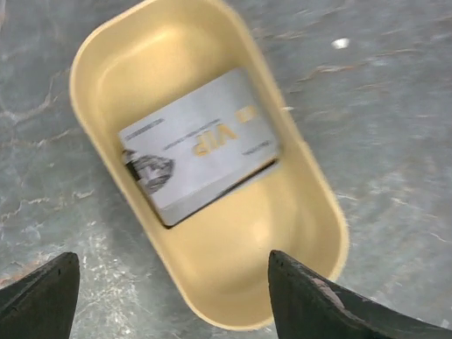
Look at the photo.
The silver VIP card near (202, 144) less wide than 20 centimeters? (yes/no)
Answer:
Yes
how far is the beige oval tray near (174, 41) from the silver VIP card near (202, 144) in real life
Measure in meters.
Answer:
Approximately 0.065 meters
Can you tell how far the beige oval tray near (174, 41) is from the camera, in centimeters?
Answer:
Approximately 23.1 centimeters
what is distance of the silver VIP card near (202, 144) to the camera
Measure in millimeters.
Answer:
Approximately 231 millimeters
